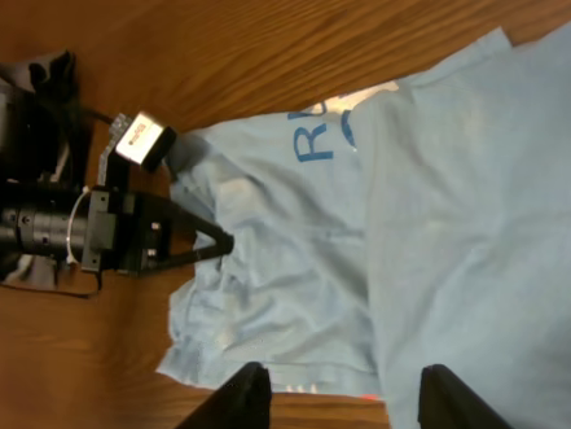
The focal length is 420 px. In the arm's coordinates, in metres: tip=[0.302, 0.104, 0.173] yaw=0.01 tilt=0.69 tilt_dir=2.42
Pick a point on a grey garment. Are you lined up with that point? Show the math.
Grey garment: at (521, 279)
Where the gripper would land, going straight down: (505, 294)
Offset right in the image ≈ 0.009 m
Offset up in the image ≈ 0.010 m
Image right, in the arm's axes = (cos(yaw), sin(yaw)) = (cos(0.01), sin(0.01)) = (1.000, 0.010)
Image up, in the arm's axes = (-sin(yaw), cos(yaw)) = (-0.010, 1.000)
Move = offset right × image right + offset up × image up = 0.009 × (1.000, 0.010) + 0.010 × (-0.010, 1.000) = (0.009, 0.010) m
New position = tip + move = (0.302, 0.104) + (0.009, 0.010) = (0.311, 0.114) m
Distance to move = √(0.009² + 0.010²) = 0.013 m
Lined up (within 0.02 m)? 0.013 < 0.02, so yes
